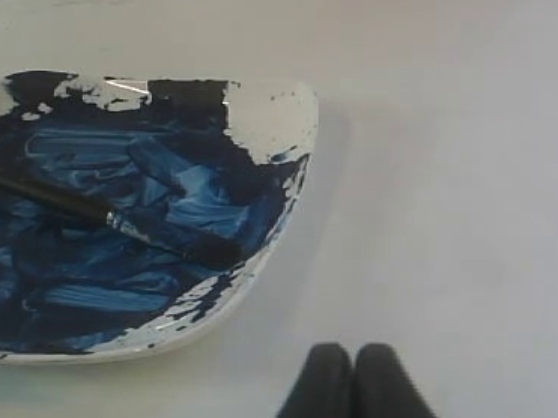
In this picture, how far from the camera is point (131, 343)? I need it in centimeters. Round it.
32

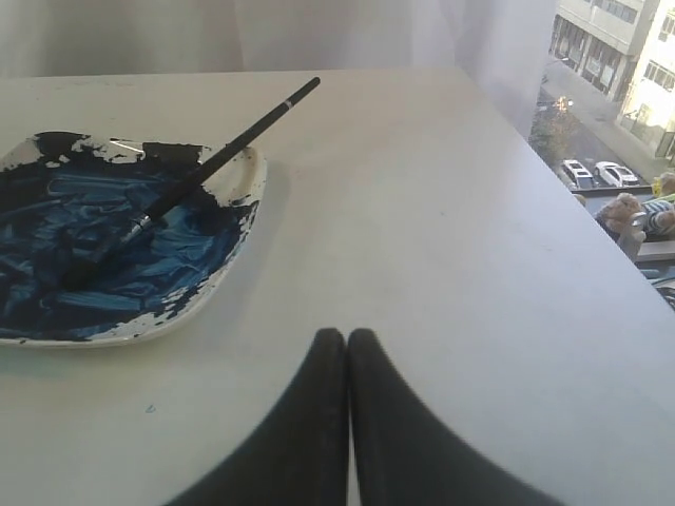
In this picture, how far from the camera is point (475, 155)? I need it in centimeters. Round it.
51

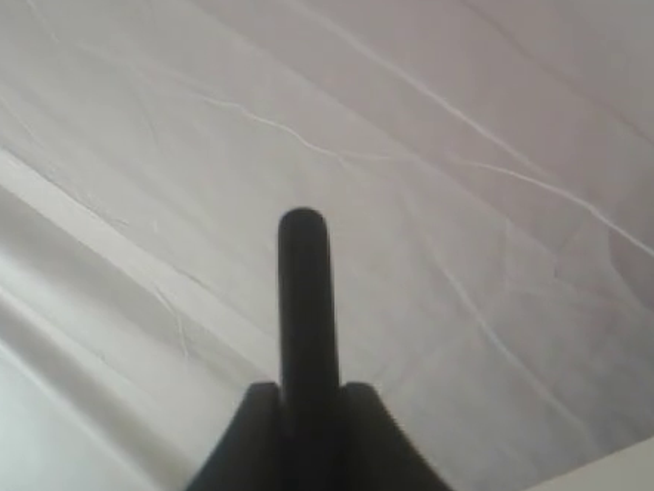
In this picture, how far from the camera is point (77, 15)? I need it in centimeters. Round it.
51

